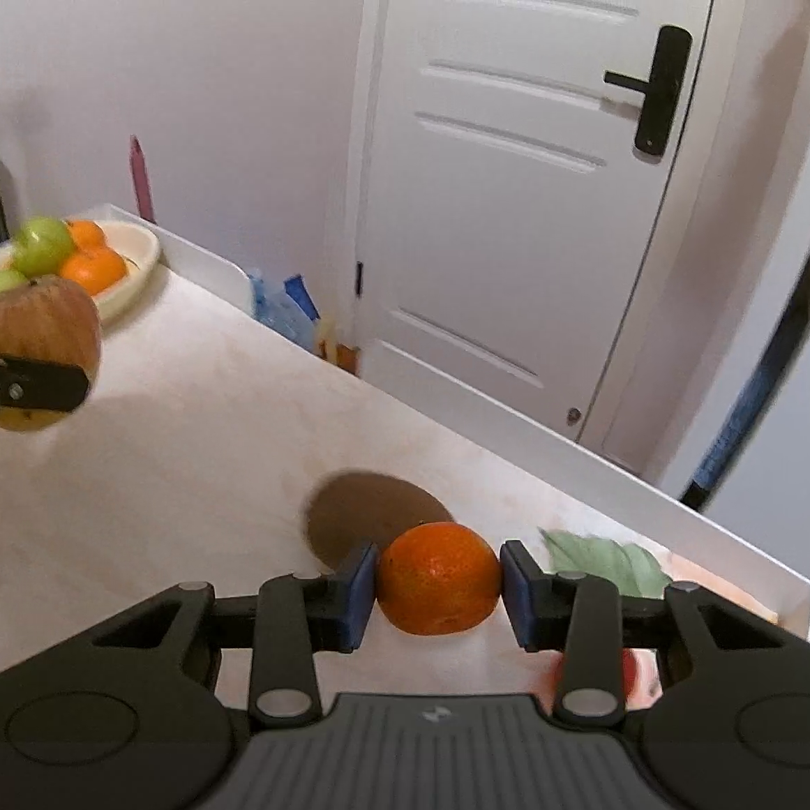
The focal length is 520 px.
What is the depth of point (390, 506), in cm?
20.5
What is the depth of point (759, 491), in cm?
26.6
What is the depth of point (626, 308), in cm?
107.4
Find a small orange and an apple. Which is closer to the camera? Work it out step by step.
Small orange: at (437, 578), depth: about 12.5 cm
Apple: at (42, 243), depth: about 29.0 cm
Compare the depths: 12.5 < 29.0
Closer: small orange
